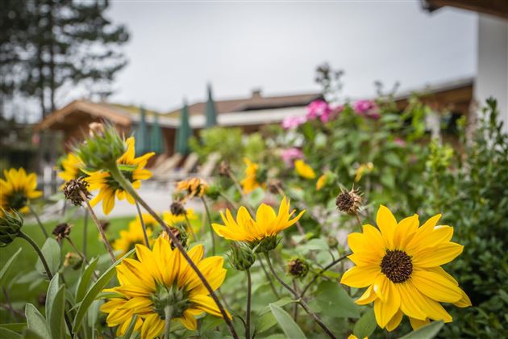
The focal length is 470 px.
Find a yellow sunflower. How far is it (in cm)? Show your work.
Location: (405, 269)
Opposite edges: (364, 225), (450, 320)
Size in the image = √((450 − 364)² + (320 − 225)²) = 128 px
Actual size ≈ 9.3 cm
Depth = focal length × actual size / size in the image = 470 × 9.3 / 128 = 34.1 cm
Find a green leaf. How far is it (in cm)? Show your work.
Location: (96, 291)
Opposite edges: (72, 331), (132, 249)
Size in the image = √((132 − 72)² + (331 − 249)²) = 102 px
Actual size ≈ 7.1 cm
Depth = focal length × actual size / size in the image = 470 × 7.1 / 102 = 32.7 cm
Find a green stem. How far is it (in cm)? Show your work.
Location: (98, 227)
Opposite edges: (80, 190), (115, 261)
Size in the image = √((115 − 80)² + (261 − 190)²) = 79 px
Actual size ≈ 6.6 cm
Depth = focal length × actual size / size in the image = 470 × 6.6 / 79 = 39.3 cm
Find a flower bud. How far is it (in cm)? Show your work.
Location: (101, 148)
Opposite edges: (85, 165), (117, 131)
Size in the image = √((117 − 85)² + (165 − 131)²) = 47 px
Actual size ≈ 2.8 cm
Depth = focal length × actual size / size in the image = 470 × 2.8 / 47 = 28.0 cm
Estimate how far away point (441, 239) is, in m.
0.339
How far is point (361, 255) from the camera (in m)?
0.342
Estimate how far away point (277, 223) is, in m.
0.361
